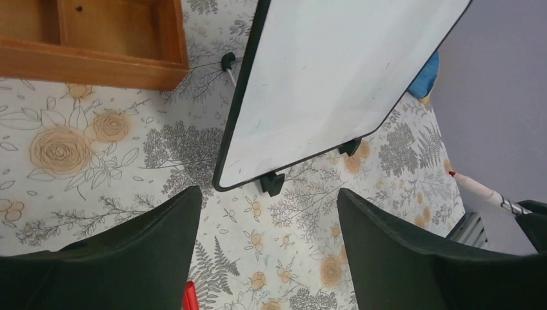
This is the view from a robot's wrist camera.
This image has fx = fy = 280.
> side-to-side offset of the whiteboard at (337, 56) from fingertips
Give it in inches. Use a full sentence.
The lateral shift required before the jaws line up with the whiteboard at (337, 56) is 2.0 inches to the right.
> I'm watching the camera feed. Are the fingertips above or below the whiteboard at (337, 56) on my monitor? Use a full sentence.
The fingertips appear below the whiteboard at (337, 56) in the shot.
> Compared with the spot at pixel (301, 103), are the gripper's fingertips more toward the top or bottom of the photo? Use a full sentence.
The gripper's fingertips are nearer the bottom of the photo than the spot at pixel (301, 103).
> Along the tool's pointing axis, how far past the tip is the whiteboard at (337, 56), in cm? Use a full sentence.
Only counting the approach direction, the whiteboard at (337, 56) is forward of the fingertip plane by 12.3 centimetres.
